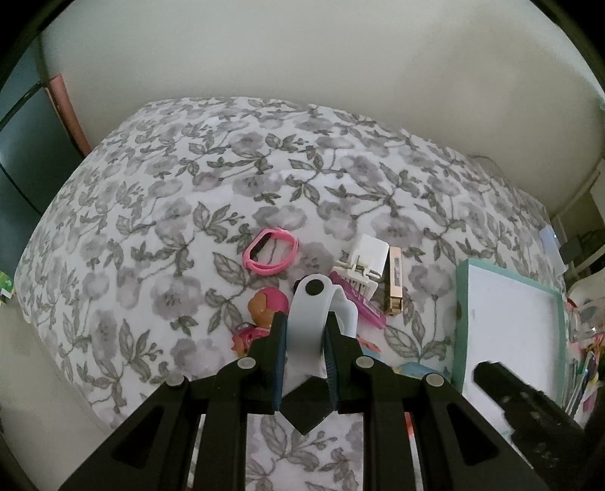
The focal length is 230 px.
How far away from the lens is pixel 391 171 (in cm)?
34.3

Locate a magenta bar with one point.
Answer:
(359, 302)

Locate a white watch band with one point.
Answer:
(308, 321)

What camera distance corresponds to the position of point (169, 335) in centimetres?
22.0

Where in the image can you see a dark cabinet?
(19,150)

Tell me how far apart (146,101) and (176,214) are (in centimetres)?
63.7

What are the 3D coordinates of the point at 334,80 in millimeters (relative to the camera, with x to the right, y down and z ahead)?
(72, -394, 396)

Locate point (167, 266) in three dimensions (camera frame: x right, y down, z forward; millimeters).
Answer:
(-168, 9, 258)

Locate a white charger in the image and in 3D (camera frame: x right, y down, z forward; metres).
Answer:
[368,253], at (0.073, -0.007, 0.245)

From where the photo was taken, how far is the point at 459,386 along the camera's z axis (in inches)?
7.09

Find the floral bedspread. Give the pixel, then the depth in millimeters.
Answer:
(170, 211), 296 millimeters

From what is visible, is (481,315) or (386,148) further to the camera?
(386,148)

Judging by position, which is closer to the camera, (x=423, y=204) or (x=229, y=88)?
(x=423, y=204)

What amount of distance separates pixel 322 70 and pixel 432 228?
405 millimetres

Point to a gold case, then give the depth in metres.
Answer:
(393, 281), 0.238 metres

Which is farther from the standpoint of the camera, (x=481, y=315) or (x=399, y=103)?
(x=399, y=103)

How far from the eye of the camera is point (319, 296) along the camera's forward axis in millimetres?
115

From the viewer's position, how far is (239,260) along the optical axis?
0.27 metres

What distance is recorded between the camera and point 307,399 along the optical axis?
175mm

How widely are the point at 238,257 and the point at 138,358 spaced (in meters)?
0.18

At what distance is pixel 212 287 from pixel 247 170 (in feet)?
0.63

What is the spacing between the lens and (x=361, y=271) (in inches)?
8.69

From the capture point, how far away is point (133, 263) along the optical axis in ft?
0.84
